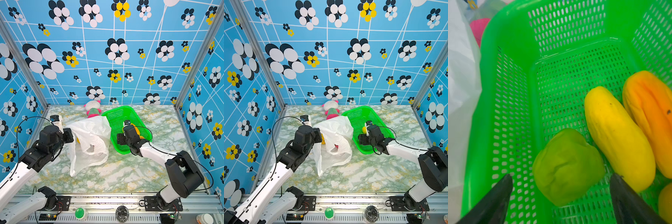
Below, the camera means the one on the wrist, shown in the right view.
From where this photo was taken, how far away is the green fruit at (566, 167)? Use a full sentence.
The range from the camera to the green fruit at (566, 167) is 11.9 cm.

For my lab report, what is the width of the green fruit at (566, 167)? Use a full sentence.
The green fruit at (566, 167) is approximately 6.8 cm in width.

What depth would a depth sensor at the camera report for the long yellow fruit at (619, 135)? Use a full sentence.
The range from the camera to the long yellow fruit at (619, 135) is 14.3 cm.

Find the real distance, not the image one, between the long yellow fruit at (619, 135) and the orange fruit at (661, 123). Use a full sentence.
A string stretched from the long yellow fruit at (619, 135) to the orange fruit at (661, 123) would measure 4.7 cm.

